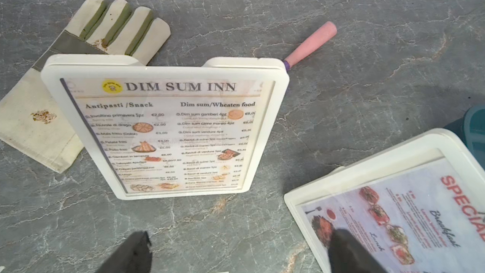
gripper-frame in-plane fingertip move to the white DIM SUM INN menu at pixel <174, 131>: Left 0.05 meters, down 0.04 meters
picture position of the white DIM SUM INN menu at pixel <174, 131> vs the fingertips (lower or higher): Higher
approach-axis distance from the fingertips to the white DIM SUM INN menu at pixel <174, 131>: 0.13 meters
